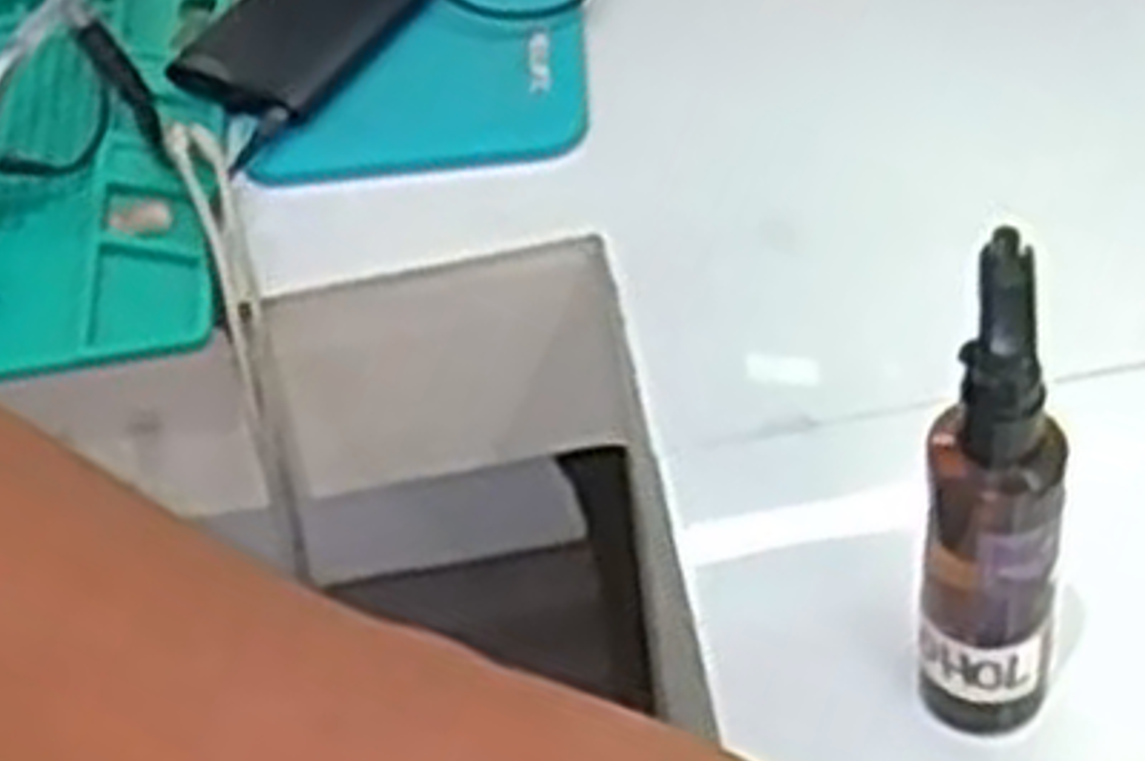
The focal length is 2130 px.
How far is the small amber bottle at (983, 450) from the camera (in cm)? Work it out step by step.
Opposite edges: (1009, 226), (977, 734)
Physical span ≈ 14.2 cm
Span in the image = √((1009 - 977)² + (734 - 226)²) = 509 px
Depth = focal length × physical span / span in the image = 2130 × 14.2 / 509 = 59.4 cm
